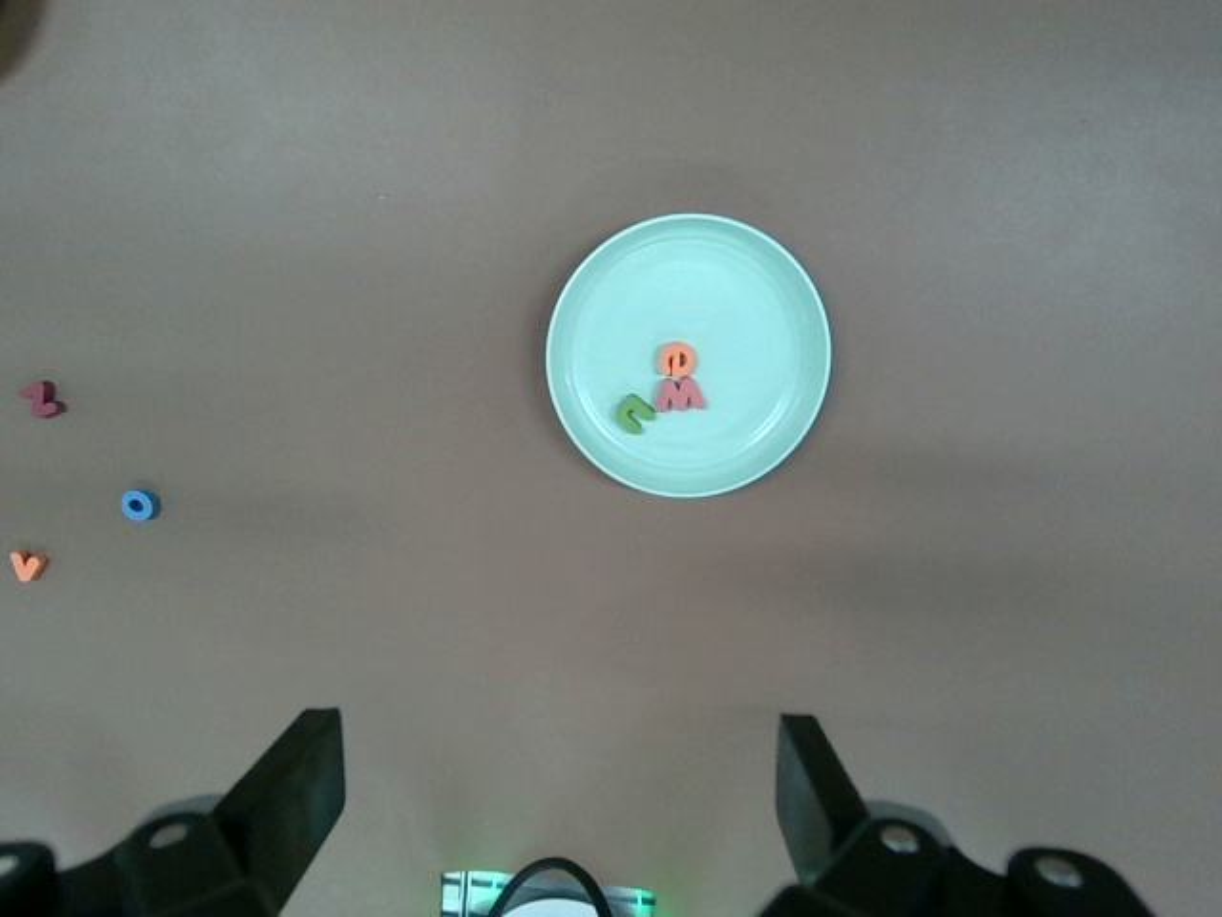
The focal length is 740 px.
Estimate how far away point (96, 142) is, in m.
0.512
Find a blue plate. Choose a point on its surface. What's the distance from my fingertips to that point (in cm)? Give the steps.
Where the fingertips would meet: pixel (567, 730), depth ≈ 16.4 cm
Blue plate: pixel (701, 281), depth ≈ 52.2 cm
Forward = object depth - fingertip depth = 52.2 - 16.4 = 35.8 cm
Right of the fingertips ≈ 7.1 cm
Down from the fingertips ≈ -18.7 cm
Distance = √(forward² + right² + down²) = √(35.8² + 7.1² + (-18.7)²) = 41.0 cm
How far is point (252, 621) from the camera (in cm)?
61.0
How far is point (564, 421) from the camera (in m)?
0.530
